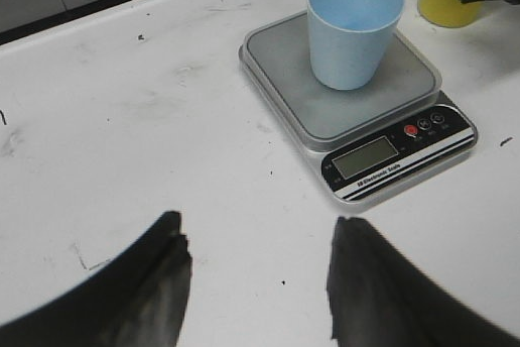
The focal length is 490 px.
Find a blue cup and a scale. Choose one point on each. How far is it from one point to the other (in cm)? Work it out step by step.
Blue cup: pixel (355, 1), depth ≈ 42.0 cm
Scale: pixel (373, 139), depth ≈ 42.4 cm
Offset across the image ≈ 11.8 cm
Depth offset = 42.4 − 42.0 = 0.4 cm
Total distance = √(offset across the image² + depth offset²) = √(11.8² + 0.4²) = 11.8 cm
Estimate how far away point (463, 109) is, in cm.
47.1
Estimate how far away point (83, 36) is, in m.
0.53
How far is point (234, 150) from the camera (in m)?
0.45
